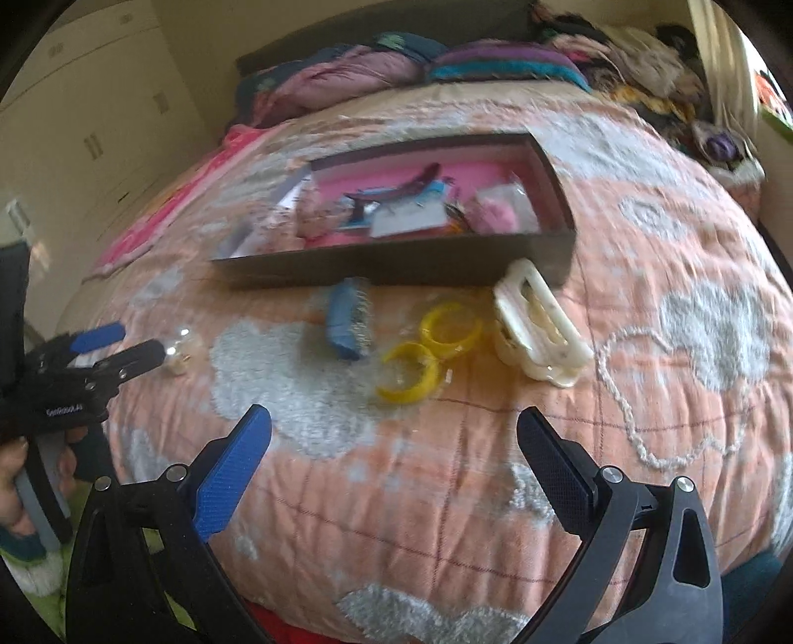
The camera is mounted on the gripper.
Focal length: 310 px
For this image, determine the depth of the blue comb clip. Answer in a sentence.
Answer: It's 0.177 m away.
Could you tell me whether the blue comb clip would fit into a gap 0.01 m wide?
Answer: No
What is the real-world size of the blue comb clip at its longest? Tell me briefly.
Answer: 0.052 m.
